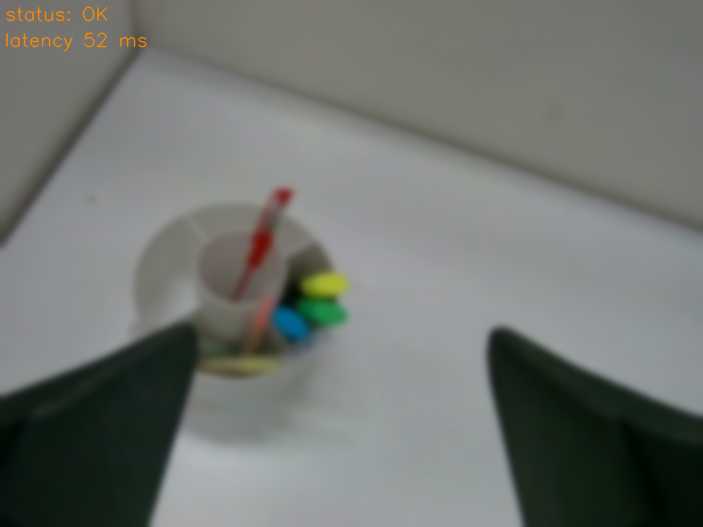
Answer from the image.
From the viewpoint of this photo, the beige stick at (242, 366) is 12.9 in away.
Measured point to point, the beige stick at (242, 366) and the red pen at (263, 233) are 3.6 in apart.
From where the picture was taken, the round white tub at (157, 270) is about 14.2 in away.
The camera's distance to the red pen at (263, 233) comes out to 13.2 in.
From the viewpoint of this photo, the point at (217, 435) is 15.1 in away.
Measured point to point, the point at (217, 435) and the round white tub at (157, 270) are 5.5 in apart.
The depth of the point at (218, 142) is 21.4 in.
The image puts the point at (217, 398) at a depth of 14.4 in.
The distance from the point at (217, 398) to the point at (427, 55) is 16.6 in.
